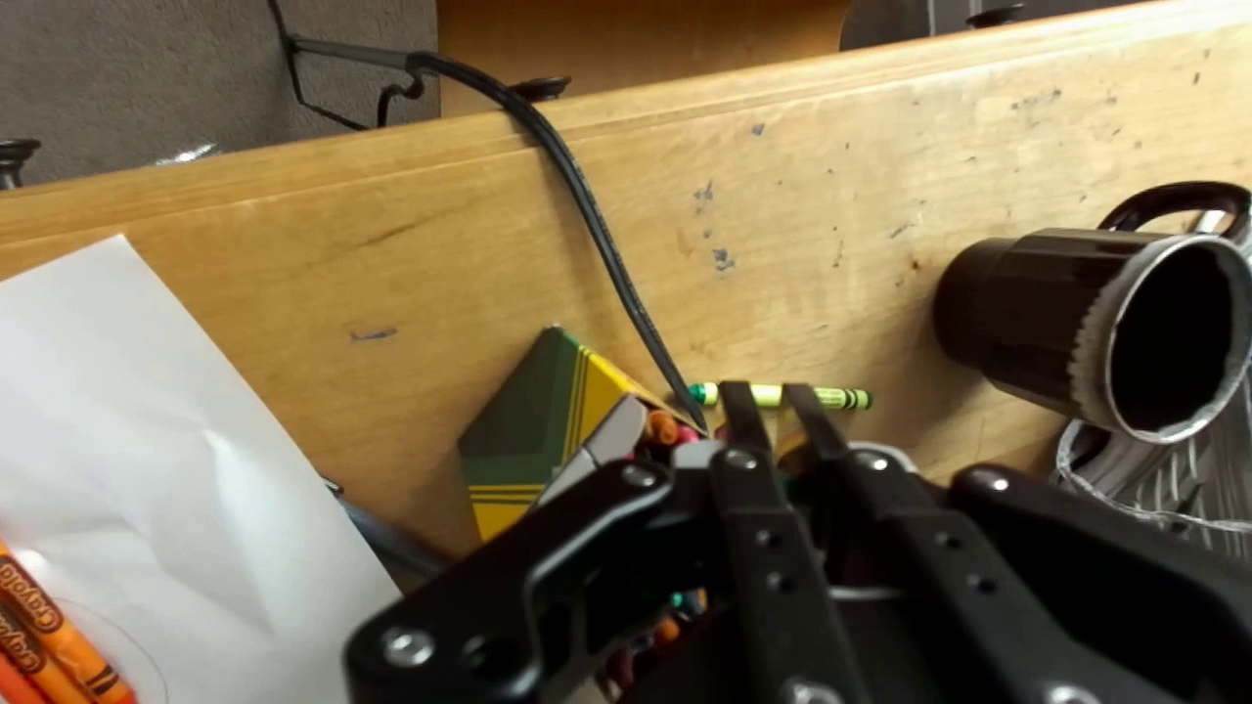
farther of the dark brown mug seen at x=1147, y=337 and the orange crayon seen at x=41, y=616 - the dark brown mug
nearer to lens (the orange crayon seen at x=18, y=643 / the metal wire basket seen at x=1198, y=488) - the orange crayon
